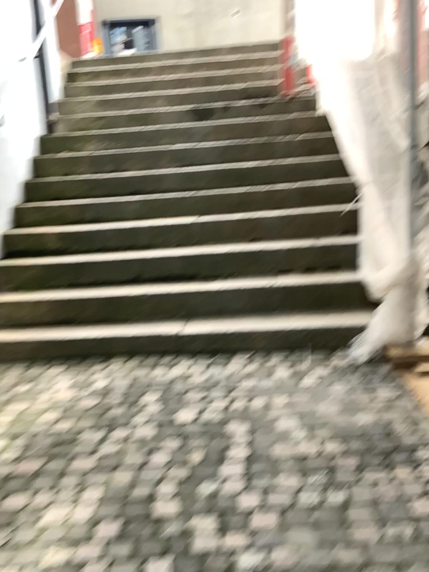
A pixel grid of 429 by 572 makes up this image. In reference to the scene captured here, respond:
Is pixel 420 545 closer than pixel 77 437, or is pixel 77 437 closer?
pixel 420 545

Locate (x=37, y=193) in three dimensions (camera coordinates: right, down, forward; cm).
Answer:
(-132, -68, 494)

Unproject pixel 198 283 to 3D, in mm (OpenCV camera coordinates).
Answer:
(-103, -15, 4059)

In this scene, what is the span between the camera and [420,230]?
336 cm

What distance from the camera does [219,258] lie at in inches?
165

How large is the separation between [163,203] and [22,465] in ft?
8.55

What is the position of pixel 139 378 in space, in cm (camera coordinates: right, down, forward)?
(-37, 46, 324)

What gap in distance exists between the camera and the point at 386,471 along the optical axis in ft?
7.61

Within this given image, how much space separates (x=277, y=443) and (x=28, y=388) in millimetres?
1350

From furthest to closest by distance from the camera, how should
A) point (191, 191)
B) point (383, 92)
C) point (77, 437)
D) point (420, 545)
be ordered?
point (191, 191) > point (383, 92) > point (77, 437) > point (420, 545)

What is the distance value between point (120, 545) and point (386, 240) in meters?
2.00

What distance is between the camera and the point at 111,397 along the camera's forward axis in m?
3.07

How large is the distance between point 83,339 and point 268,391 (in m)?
1.20

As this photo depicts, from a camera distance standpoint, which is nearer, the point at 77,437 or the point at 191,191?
the point at 77,437

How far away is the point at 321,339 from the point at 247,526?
1539mm

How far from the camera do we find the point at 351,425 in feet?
8.67

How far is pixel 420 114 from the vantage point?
3150 millimetres

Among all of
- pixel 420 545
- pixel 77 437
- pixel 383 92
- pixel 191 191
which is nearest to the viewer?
pixel 420 545

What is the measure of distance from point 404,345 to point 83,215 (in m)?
2.49

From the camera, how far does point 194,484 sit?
2.36 meters

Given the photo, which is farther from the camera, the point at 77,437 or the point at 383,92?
the point at 383,92

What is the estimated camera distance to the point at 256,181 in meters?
4.93

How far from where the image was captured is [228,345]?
353 cm
